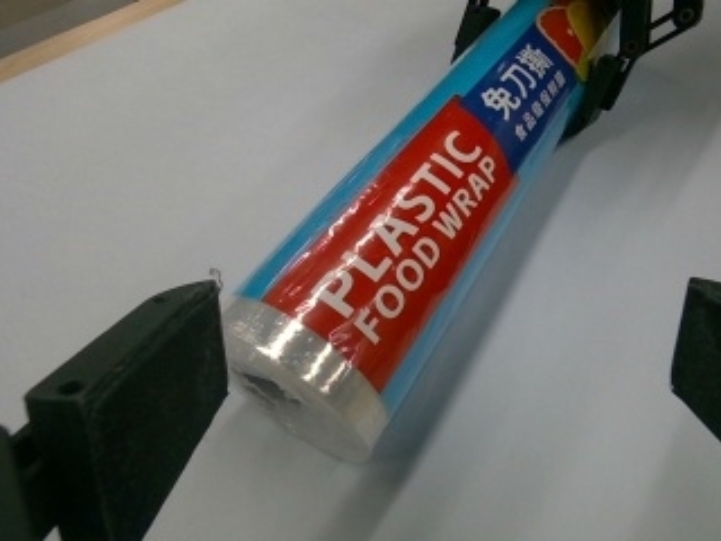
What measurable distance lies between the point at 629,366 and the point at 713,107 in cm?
17.6

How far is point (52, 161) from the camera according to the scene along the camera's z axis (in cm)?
28.3

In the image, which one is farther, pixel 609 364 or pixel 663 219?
pixel 663 219

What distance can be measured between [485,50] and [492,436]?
0.496 feet

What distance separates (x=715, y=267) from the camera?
18.6 centimetres

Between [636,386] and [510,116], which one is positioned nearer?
[636,386]

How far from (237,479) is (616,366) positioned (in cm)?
13.3

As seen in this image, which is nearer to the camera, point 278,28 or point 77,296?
point 77,296

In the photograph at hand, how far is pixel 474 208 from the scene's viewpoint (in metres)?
0.169

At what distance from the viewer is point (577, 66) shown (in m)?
0.211

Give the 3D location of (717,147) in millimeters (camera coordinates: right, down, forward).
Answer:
(177, -61, 228)

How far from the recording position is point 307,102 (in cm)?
29.3

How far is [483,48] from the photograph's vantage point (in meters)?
0.201

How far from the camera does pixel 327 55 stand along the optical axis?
328 millimetres

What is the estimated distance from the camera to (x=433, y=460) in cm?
15.4

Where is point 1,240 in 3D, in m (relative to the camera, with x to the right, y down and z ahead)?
(-0.172, -0.015, 0.246)

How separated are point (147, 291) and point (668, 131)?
0.859 ft
